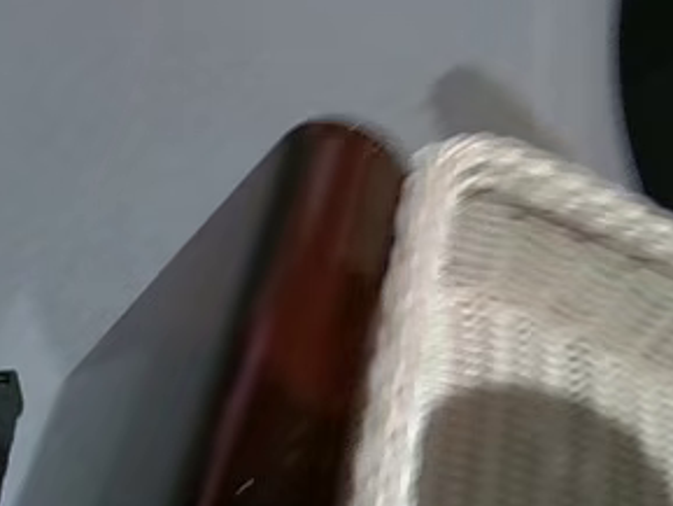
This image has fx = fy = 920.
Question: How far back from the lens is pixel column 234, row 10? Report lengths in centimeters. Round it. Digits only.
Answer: 86

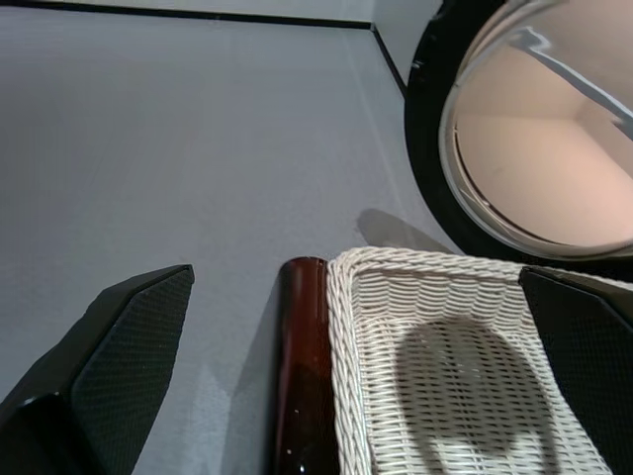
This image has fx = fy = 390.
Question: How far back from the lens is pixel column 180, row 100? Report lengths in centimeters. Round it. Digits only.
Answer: 110

